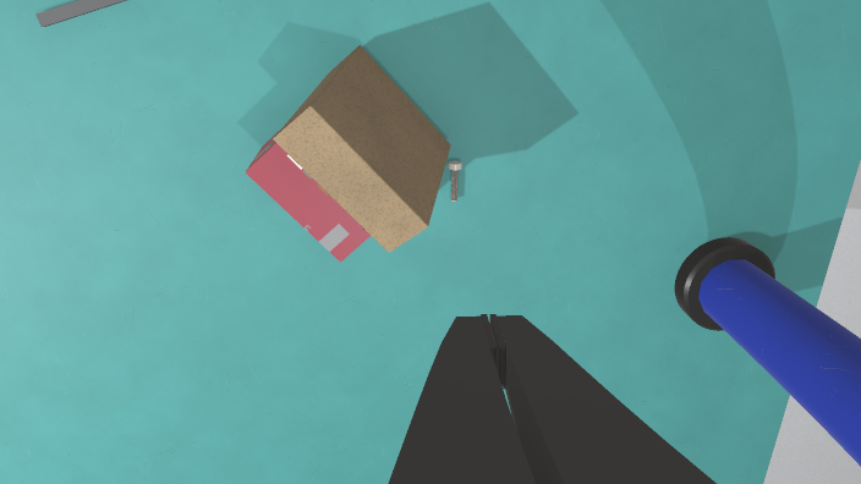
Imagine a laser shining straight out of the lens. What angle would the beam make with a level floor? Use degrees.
About 67°
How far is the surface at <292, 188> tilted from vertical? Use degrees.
About 90°
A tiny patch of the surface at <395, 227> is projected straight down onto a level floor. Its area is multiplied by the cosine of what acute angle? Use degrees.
About 20°
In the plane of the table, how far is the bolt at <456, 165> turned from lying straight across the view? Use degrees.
About 89°
